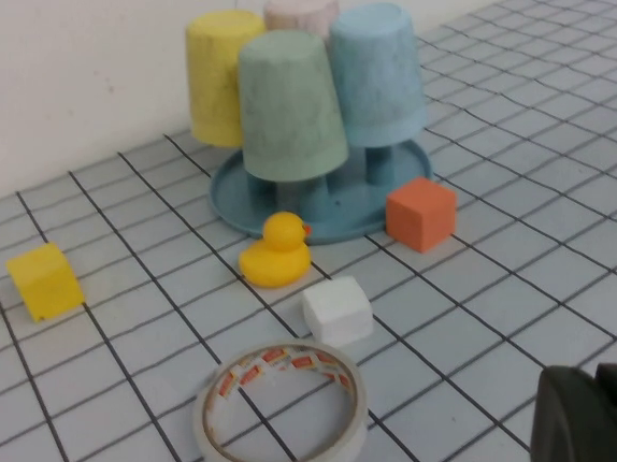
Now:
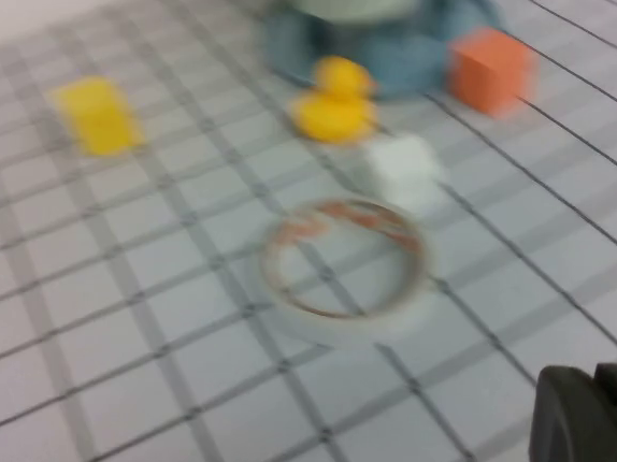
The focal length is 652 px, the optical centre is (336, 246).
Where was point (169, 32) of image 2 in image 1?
[124, 194]
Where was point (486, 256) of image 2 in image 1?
[420, 391]
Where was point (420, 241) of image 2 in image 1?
[354, 381]
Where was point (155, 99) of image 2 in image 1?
[106, 257]
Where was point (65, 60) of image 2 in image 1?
[22, 226]
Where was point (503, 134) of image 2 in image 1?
[434, 271]
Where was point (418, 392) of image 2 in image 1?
out of view
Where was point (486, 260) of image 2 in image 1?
[420, 396]
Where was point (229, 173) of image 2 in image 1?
[173, 325]
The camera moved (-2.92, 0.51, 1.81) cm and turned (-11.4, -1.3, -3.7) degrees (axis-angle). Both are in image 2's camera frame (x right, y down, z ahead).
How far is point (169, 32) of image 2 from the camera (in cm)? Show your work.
Same point in image 1: (124, 194)
Lens distortion: small
Corrected for the turn = (124, 194) rotated by (11.4, 1.3, 3.7) degrees = (141, 47)
Parallax in x = 141 - 169 = -28 px
Pixels from centre = 141 - 336 = -195 px
Depth = (focal length · move right - pixels from centre · move ahead) / parallax = (652 · (-2.92) - (-195) · 1.81) / (-28) = (-1903.84 - (-352.95)) / (-28) = -1550.89 / (-28) = 55.4 cm
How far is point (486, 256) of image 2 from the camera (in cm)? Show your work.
Same point in image 1: (420, 391)
Lens distortion: small
Corrected for the turn = (420, 391) rotated by (11.4, 1.3, 3.7) degrees = (428, 265)
Parallax in x = 428 - 486 = -58 px
Pixels from centre = 428 - 336 = 92 px
Depth = (focal length · move right - pixels from centre · move ahead) / parallax = (652 · (-2.92) - 92 · 1.81) / (-58) = (-1903.84 - 166.52) / (-58) = -2070.36 / (-58) = 35.7 cm
